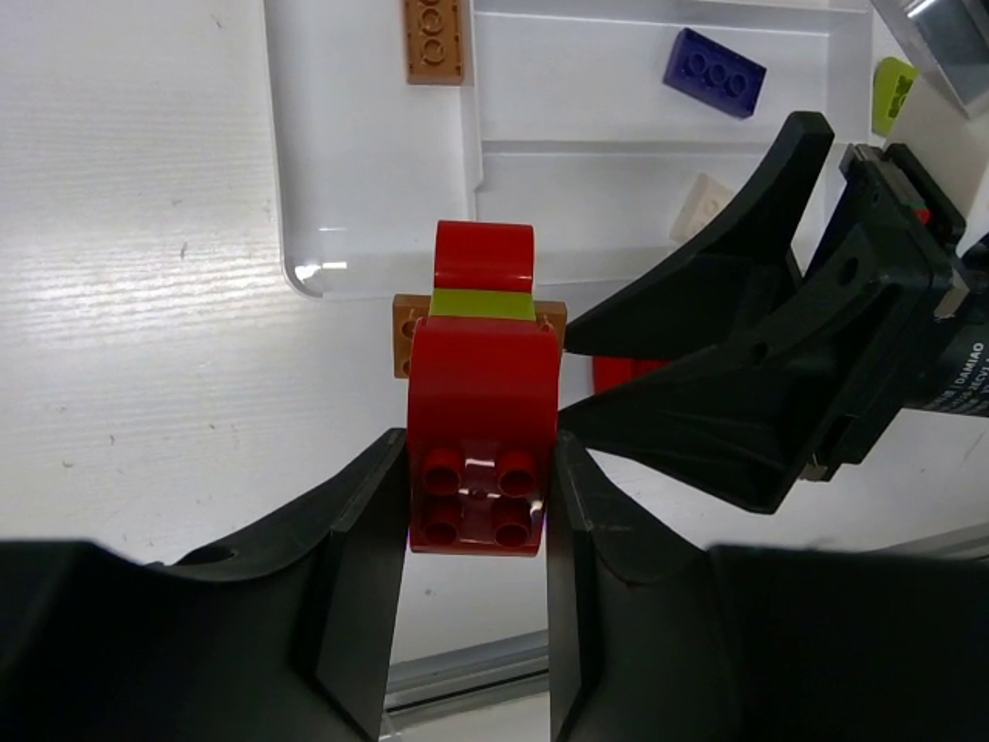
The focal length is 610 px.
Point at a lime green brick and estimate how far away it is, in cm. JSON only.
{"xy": [452, 302], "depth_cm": 18.6}
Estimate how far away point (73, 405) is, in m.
0.325
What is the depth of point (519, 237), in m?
0.198
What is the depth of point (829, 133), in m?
0.194
